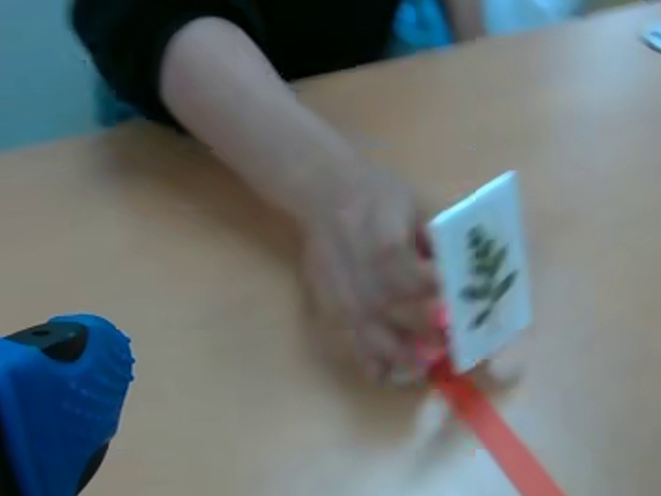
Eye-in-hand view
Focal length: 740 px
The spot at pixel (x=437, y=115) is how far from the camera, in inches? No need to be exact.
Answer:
26 inches
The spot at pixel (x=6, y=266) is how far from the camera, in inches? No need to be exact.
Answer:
20 inches
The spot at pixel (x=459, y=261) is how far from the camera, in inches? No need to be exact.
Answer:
14 inches
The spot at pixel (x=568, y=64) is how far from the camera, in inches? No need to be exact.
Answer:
29 inches
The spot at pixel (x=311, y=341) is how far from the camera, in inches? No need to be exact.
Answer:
17 inches
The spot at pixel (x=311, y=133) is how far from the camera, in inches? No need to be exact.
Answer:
18 inches
